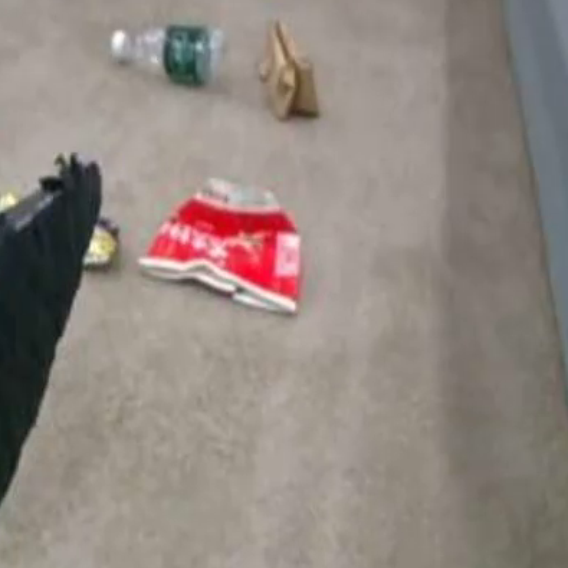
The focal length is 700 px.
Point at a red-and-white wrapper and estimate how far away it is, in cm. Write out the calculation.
Position in the image: (230, 239)
Endpoints: (167, 220), (299, 260)
Apparent size = √((299 - 167)² + (260 - 220)²) = 138 px
Actual size ≈ 15.0 cm
Distance from the camera = focal length · actual size / apparent size = 700 · 15.0 / 138 = 76.1 cm
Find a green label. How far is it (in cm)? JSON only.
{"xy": [187, 40], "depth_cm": 102.6}
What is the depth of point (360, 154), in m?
0.971
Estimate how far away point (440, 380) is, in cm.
67.8
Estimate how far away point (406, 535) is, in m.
0.549
